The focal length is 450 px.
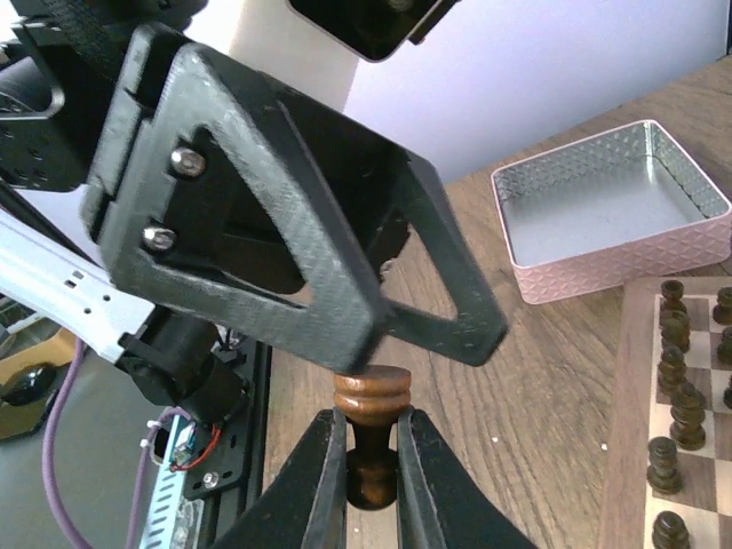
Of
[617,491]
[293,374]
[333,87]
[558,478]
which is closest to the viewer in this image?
[333,87]

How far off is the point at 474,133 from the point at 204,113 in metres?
0.623

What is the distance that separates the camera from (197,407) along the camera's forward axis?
451 mm

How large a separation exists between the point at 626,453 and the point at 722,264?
0.655ft

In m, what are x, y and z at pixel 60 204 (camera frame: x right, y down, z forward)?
(-0.453, -0.105, 0.658)

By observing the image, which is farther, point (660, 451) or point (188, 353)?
point (188, 353)

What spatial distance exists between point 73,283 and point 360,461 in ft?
1.255

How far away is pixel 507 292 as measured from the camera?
44.6 cm

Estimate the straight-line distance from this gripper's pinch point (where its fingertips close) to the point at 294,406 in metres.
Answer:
0.391

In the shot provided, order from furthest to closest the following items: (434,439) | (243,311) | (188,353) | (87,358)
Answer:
(87,358)
(188,353)
(243,311)
(434,439)

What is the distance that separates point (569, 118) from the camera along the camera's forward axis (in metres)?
0.664

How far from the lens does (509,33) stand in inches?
22.92

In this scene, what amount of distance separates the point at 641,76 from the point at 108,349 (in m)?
0.757

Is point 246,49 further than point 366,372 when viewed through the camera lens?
Yes

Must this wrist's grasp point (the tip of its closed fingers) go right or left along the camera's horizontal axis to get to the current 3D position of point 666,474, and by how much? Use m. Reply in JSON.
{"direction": "right", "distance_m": 0.166}

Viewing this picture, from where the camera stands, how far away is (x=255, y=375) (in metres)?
0.507

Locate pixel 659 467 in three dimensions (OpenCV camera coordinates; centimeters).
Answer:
(16.2, 10.6, 24.2)

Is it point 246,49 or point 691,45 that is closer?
point 246,49

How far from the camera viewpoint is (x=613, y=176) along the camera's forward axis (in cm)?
49.1

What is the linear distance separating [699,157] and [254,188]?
20.99 inches

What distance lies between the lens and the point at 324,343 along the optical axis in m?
0.087

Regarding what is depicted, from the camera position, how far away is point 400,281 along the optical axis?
529 millimetres

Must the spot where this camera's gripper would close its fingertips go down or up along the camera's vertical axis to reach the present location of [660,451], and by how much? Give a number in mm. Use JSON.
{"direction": "down", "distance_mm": 59}

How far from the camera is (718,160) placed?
446 mm

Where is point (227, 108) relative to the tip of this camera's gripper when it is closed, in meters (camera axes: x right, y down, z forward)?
(-0.031, -0.070, 0.001)

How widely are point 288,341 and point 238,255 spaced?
0.203 ft

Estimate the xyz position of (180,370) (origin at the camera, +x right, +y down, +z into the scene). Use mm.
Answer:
(-167, 87, 405)
